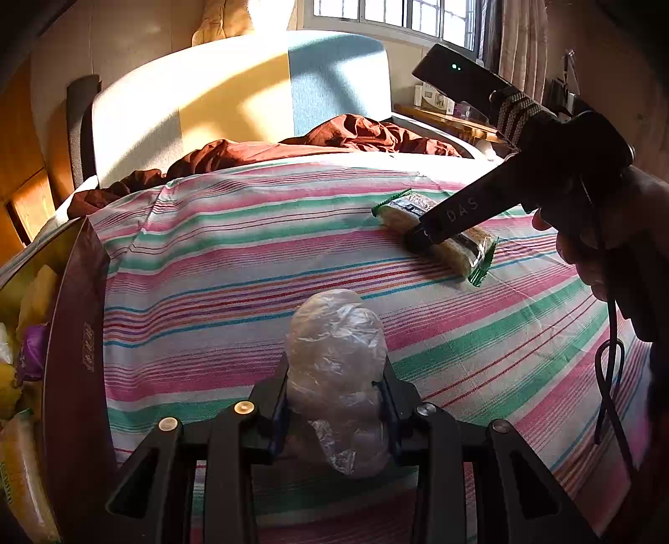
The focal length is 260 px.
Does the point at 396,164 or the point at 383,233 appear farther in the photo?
the point at 396,164

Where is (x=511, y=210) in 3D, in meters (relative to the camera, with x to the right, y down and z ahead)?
(0.245, -0.113, 0.276)

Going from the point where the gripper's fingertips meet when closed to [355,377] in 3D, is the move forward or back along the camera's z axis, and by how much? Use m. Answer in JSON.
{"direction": "back", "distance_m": 0.040}

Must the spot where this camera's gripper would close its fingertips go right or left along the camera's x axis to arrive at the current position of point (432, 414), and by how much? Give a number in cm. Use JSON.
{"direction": "right", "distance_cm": 3.3}

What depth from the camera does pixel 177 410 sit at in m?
0.100

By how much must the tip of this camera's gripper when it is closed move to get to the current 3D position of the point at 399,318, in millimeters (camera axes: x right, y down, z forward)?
(39, -19, 17)

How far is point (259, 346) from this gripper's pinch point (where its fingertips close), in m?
0.039

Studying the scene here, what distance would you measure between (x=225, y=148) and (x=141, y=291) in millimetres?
266

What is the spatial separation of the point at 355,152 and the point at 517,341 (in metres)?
0.359

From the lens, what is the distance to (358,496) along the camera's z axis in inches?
3.18

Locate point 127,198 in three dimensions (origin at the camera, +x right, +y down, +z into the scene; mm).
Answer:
(-314, -144, 278)

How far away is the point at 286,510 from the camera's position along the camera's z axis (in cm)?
7.4

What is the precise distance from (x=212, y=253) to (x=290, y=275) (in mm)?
68

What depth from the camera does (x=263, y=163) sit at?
32.6cm

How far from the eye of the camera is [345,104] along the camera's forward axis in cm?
72.6

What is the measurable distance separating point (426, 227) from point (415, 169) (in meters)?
0.255

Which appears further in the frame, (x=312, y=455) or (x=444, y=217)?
(x=444, y=217)

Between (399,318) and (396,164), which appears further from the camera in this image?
(396,164)

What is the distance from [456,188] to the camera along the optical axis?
297mm

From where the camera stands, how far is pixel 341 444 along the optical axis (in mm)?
78

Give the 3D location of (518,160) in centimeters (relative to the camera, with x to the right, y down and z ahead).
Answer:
(7.9, -5.7, 7.8)

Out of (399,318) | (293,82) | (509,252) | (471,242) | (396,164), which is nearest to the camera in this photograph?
(399,318)

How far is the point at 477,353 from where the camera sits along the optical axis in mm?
130

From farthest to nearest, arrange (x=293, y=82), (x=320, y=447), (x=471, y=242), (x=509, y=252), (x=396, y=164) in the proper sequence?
(x=293, y=82)
(x=396, y=164)
(x=509, y=252)
(x=471, y=242)
(x=320, y=447)

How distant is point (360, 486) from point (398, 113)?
1356 millimetres

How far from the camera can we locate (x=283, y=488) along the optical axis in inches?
3.22

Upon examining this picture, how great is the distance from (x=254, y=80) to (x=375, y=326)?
2.926 feet
